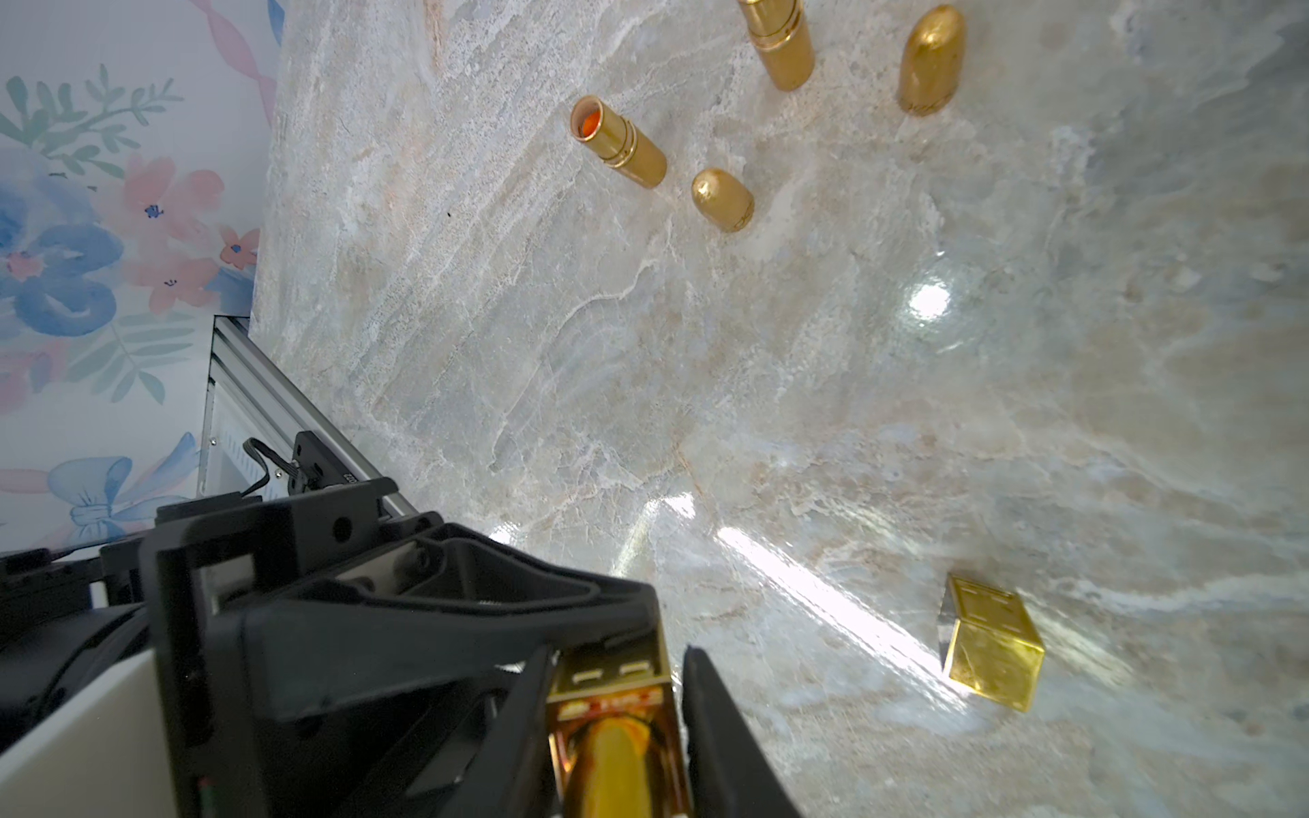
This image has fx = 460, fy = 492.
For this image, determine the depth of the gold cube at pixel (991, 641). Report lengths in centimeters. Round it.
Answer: Approximately 15 cm
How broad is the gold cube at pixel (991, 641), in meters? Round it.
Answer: Approximately 0.04 m
